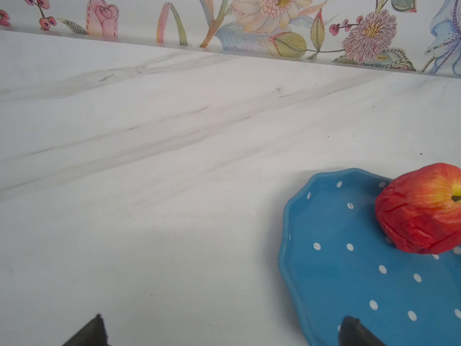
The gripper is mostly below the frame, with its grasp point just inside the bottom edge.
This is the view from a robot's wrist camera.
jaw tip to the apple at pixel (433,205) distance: 18.3 cm.
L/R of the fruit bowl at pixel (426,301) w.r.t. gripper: Right.
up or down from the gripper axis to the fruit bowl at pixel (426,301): Down.
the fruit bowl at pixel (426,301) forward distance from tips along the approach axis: 8.1 cm.
